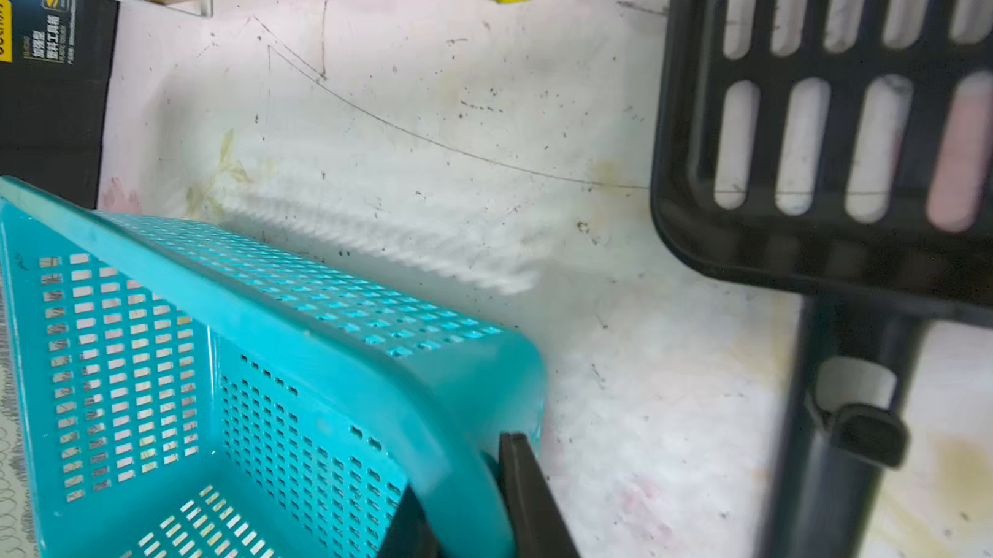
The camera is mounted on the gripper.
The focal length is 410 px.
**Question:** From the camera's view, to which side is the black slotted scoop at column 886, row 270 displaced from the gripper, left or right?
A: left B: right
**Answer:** B

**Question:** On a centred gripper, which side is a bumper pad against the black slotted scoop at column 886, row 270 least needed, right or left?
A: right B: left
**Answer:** B

